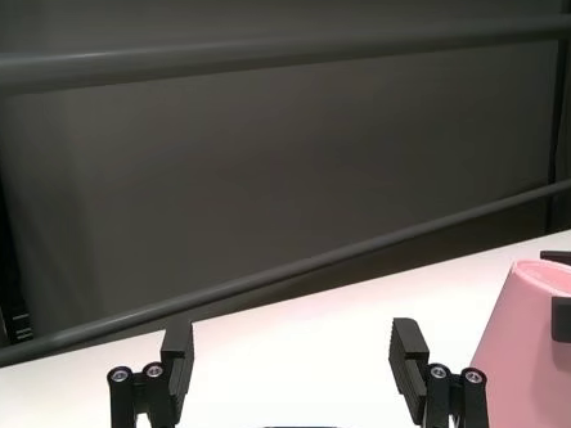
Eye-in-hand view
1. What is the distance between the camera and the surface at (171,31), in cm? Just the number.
81.3
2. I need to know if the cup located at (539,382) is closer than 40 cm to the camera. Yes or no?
yes
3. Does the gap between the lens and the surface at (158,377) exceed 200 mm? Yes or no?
no
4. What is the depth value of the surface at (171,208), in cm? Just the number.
89.4
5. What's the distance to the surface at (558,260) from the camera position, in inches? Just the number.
10.7
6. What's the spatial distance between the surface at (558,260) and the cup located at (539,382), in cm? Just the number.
7.2
